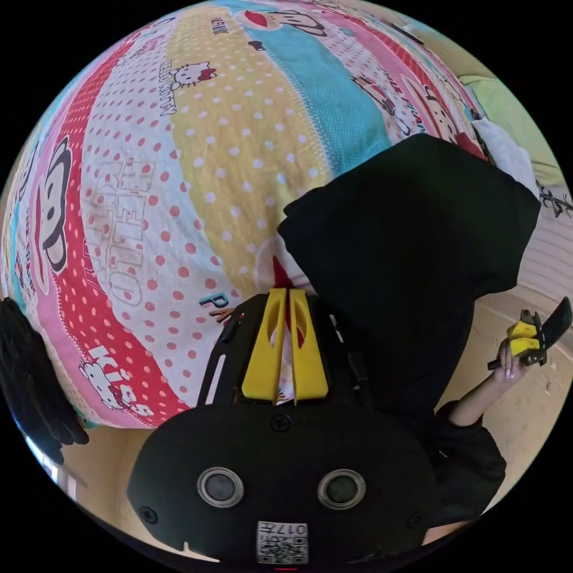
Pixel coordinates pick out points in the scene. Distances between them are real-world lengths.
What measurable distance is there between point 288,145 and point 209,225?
3.78 inches

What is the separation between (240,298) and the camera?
0.148 m

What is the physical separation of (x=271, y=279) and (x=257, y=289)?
16mm

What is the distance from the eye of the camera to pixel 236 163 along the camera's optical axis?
0.106 metres

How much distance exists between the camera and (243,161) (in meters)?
0.107

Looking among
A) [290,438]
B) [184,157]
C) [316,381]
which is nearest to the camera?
[290,438]

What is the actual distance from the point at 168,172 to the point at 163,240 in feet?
0.191

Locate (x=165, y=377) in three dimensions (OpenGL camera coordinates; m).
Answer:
(-0.139, -0.096, -0.144)

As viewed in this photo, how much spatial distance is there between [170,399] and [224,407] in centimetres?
18.1

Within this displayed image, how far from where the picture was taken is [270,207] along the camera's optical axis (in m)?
0.128

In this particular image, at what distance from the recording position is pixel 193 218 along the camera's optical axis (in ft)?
0.370

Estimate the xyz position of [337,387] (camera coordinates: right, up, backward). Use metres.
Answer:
(0.020, -0.039, -0.062)

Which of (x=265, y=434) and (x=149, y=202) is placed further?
(x=149, y=202)

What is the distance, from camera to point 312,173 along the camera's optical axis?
12.3cm

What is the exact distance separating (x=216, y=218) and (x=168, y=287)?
7.1 cm

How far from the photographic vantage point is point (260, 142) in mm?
104

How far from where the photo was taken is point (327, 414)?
48 millimetres

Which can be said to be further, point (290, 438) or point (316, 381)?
point (316, 381)

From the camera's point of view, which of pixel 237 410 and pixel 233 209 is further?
pixel 233 209

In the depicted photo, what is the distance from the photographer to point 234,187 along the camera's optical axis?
0.113 meters

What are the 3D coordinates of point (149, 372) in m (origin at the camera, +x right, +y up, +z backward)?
(-0.156, -0.090, -0.137)

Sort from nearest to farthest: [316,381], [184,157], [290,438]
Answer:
[290,438] → [316,381] → [184,157]

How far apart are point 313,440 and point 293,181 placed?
0.162m
